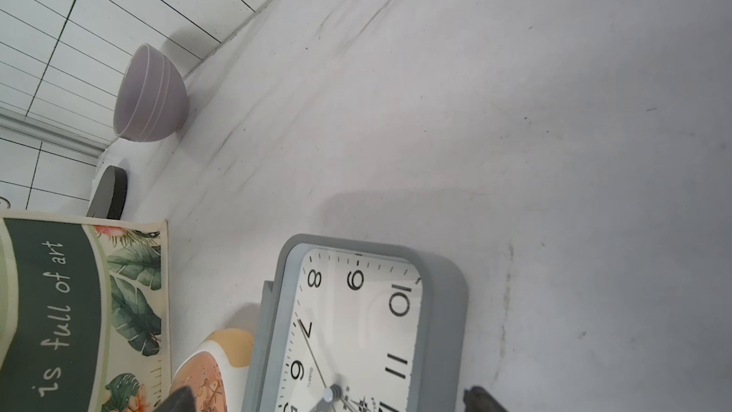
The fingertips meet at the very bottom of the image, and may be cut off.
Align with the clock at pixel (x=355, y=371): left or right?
Right
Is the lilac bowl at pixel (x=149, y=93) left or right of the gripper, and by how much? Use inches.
8.4 in left
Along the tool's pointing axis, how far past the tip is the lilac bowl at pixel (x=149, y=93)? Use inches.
Around 12.7 in
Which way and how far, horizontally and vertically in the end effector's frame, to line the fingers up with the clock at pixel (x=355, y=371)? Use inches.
0.4 in right, then 1.6 in down
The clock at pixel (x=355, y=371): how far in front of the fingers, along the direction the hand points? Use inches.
Around 1.8 in
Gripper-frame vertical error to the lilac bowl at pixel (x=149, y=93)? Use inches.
2.1 in up
